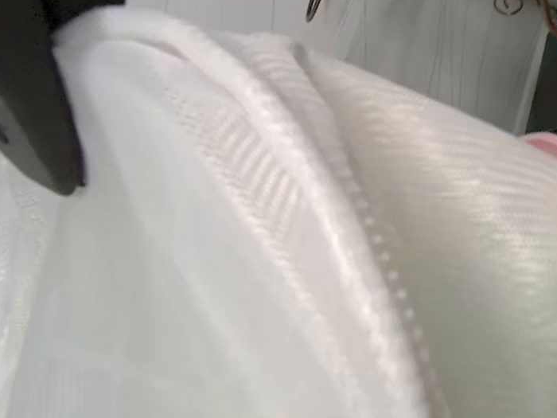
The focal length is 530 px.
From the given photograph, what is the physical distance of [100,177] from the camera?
0.445ft

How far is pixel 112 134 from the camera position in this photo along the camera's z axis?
0.402ft

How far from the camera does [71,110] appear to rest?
0.430 ft

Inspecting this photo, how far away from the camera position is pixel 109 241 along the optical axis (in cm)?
14.3

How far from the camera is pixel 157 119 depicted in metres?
0.108

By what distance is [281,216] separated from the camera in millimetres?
88

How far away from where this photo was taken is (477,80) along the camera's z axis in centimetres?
69.2

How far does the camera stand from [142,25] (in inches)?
4.38
